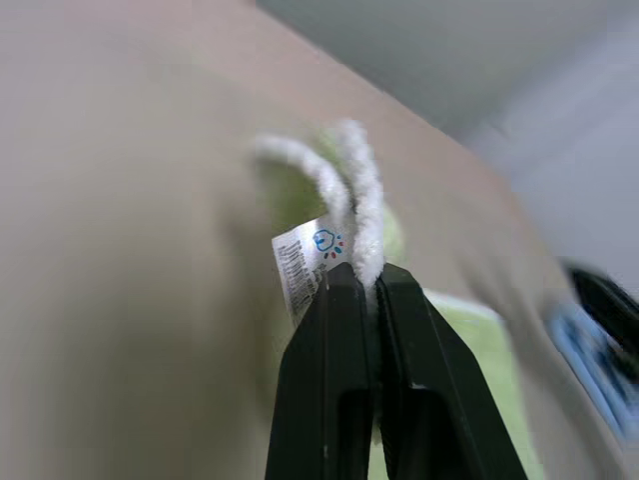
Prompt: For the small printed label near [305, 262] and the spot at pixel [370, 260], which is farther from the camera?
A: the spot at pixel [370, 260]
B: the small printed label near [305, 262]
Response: B: the small printed label near [305, 262]

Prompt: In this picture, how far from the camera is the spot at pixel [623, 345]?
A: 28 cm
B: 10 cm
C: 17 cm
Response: A: 28 cm

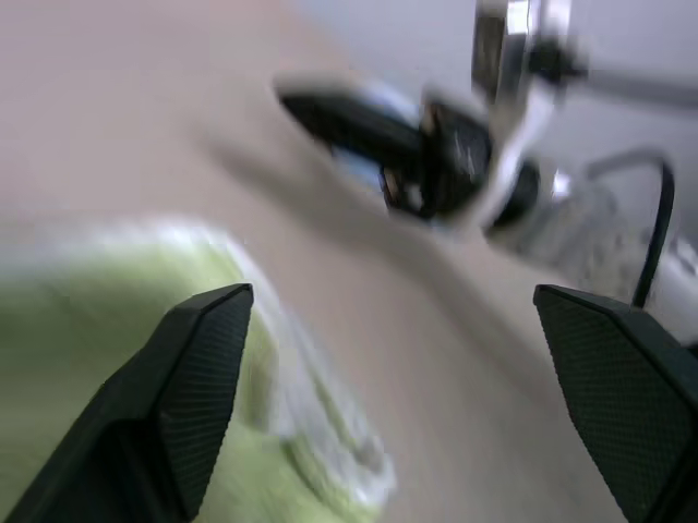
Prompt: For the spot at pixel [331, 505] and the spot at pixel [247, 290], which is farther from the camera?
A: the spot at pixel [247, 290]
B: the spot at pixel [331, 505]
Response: B: the spot at pixel [331, 505]

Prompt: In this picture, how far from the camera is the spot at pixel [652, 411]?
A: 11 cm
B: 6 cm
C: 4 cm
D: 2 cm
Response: B: 6 cm

